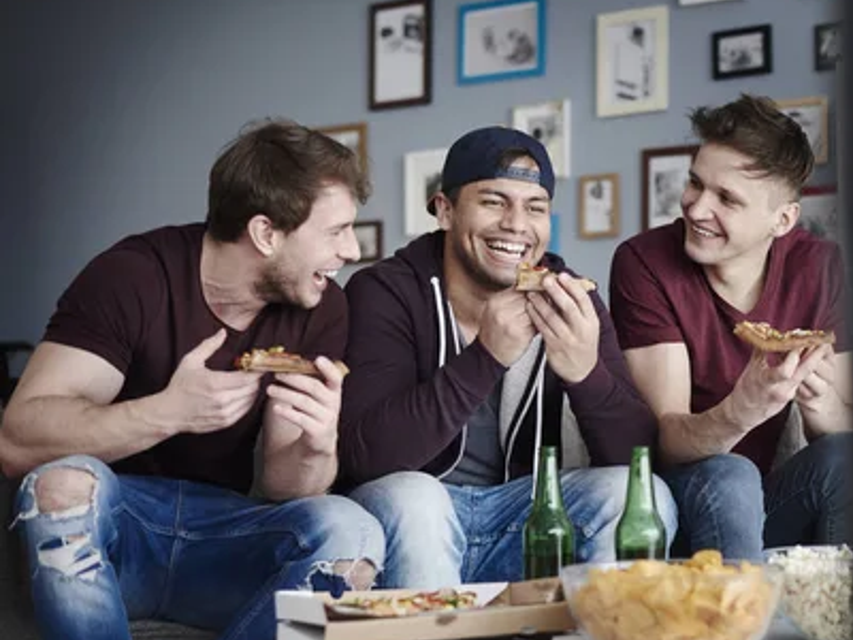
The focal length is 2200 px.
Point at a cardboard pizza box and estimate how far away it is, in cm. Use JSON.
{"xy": [440, 624], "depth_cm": 294.4}
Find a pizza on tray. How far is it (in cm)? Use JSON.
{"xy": [401, 604], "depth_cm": 304.7}
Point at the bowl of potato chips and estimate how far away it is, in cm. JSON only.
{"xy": [672, 611], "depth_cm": 282.8}
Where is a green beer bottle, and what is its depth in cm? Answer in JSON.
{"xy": [546, 523], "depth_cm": 343.8}
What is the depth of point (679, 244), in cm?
461.9
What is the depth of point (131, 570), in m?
3.807
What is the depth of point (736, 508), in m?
4.102
